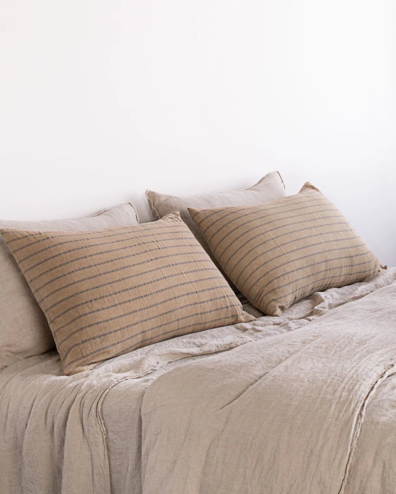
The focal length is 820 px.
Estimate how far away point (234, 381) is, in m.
2.035
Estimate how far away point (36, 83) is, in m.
2.809
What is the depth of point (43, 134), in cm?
283.8
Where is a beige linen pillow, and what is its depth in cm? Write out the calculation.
Position in the image: (286, 247)
Edge pixels: (205, 238), (377, 259)
Apparent size = sqrt((377 - 205)^2 + (259 - 238)^2) = 173 px
Physical size: about 62.0 cm
Distance = focal length * physical size / apparent size = 820 * 62.0 / 173 = 293.9 cm
